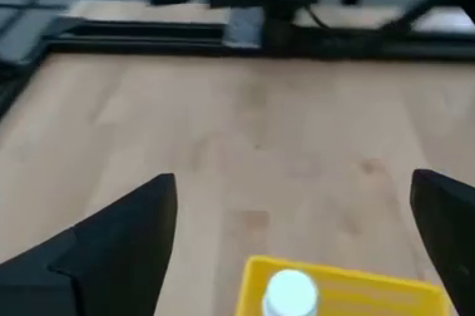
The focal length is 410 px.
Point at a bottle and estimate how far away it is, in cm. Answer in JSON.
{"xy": [291, 295], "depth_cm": 28.6}
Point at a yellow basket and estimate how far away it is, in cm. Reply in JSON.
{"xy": [371, 304], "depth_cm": 32.5}
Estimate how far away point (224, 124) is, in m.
0.525
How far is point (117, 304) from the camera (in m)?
0.071
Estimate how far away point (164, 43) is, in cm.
63.7
